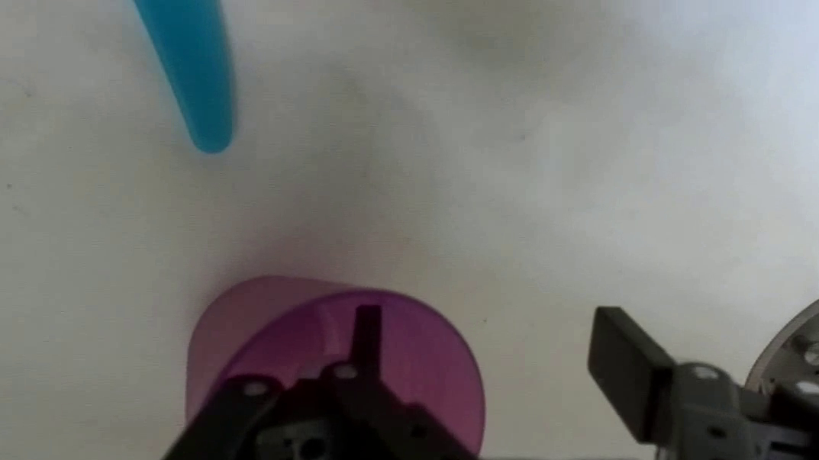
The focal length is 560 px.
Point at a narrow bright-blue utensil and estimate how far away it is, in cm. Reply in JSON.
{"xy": [198, 72], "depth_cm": 16.0}
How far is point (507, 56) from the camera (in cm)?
18.5
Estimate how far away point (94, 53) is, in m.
0.15
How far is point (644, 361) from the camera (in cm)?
13.4
